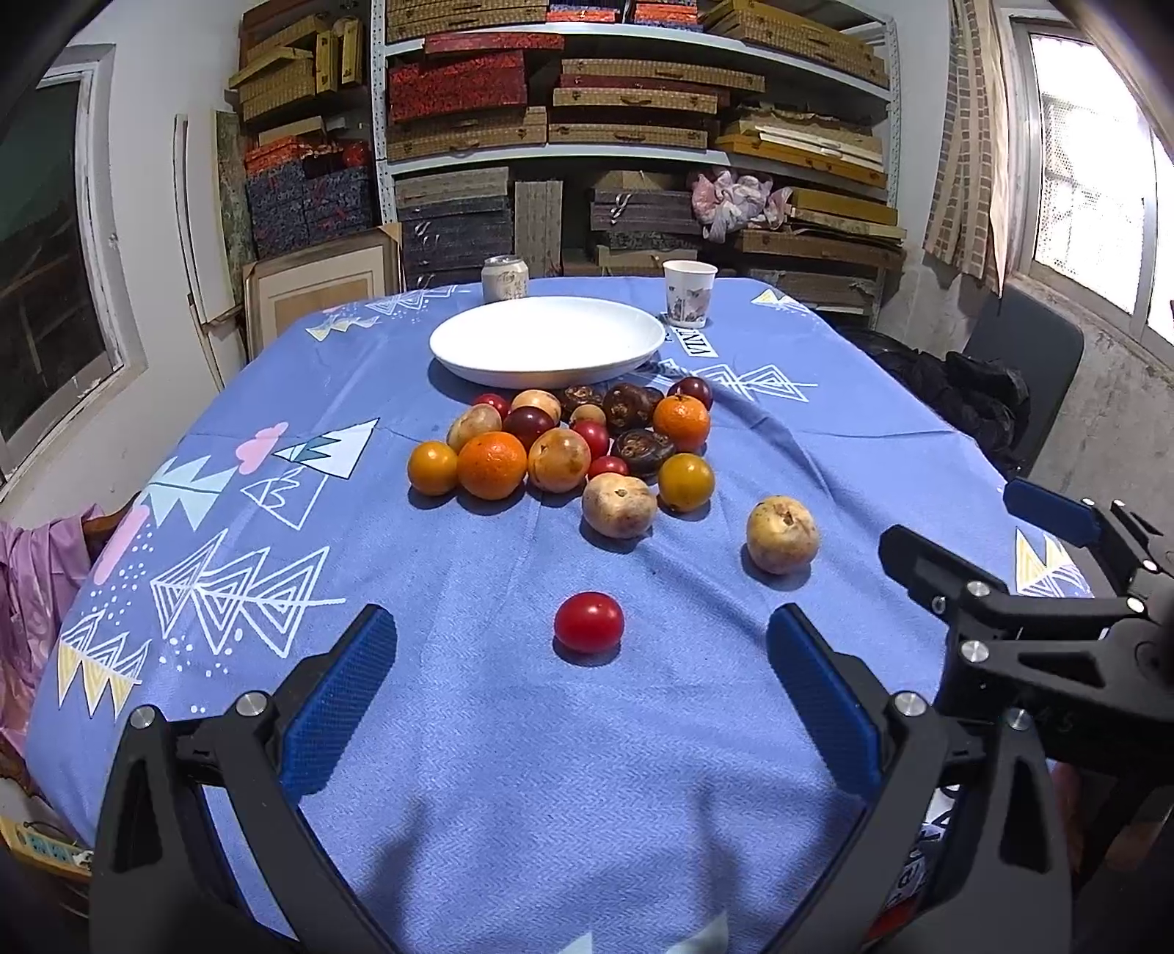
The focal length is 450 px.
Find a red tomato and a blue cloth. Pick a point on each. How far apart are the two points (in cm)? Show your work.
Red tomato: pixel (588, 624), depth ≈ 20.3 cm
Blue cloth: pixel (511, 800), depth ≈ 15.1 cm
Gap in the image plane ≈ 7.2 cm
Depth gap = 20.3 - 15.1 = 5.2 cm
Total distance = √(gap in the image plane² + depth gap²) = √(7.2² + 5.2²) = 8.9 cm
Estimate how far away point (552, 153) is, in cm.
118.0
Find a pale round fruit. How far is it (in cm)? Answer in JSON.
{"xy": [780, 528], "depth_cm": 23.6}
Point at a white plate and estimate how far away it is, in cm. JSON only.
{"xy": [548, 339], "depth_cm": 52.2}
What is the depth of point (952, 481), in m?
0.306
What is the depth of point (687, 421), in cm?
33.3
